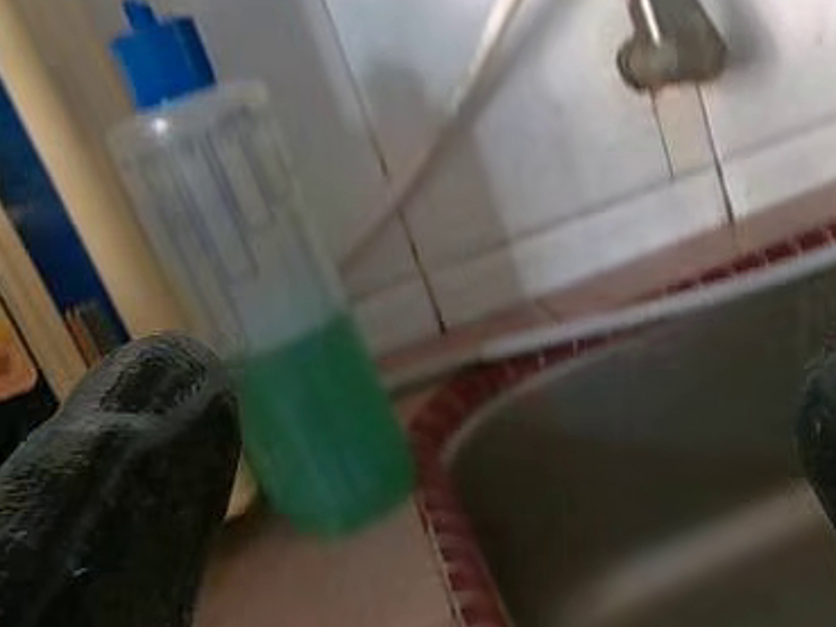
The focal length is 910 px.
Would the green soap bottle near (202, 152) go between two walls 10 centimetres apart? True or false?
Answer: True.
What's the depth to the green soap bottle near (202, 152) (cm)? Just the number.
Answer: 31.7
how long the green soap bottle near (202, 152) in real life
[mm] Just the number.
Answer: 215
